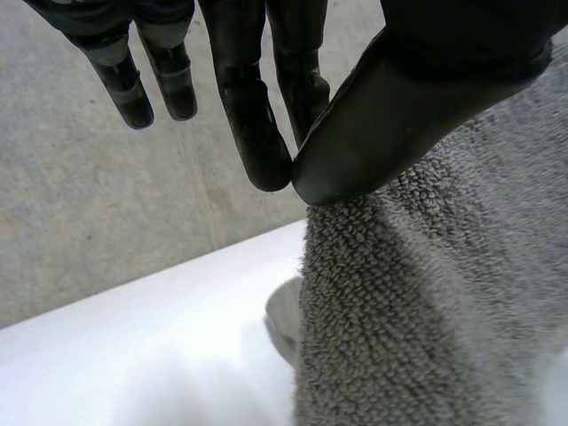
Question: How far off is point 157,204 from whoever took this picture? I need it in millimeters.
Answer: Approximately 642 mm.

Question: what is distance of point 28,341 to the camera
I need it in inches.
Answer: Approximately 19.4 in.

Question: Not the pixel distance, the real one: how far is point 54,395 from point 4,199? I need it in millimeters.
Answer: Approximately 335 mm.

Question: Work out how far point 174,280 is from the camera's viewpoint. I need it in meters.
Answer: Approximately 0.595 m.

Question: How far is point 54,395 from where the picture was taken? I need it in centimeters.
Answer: Approximately 36.3 cm.

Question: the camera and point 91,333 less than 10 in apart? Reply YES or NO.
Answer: NO.

